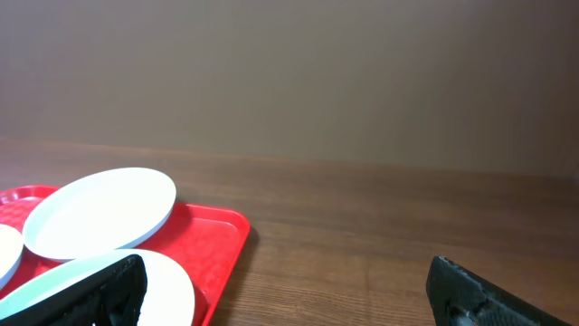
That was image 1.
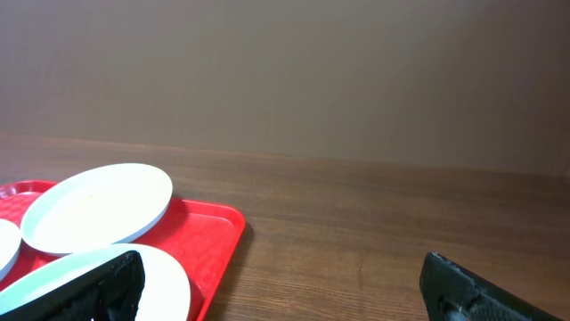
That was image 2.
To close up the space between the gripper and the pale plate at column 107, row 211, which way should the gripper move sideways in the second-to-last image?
Left
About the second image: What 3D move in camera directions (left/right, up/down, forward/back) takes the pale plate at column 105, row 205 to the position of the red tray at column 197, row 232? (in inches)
5.7 inches right; 1.2 inches down; 1.4 inches back
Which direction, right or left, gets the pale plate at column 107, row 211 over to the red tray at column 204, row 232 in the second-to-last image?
Right
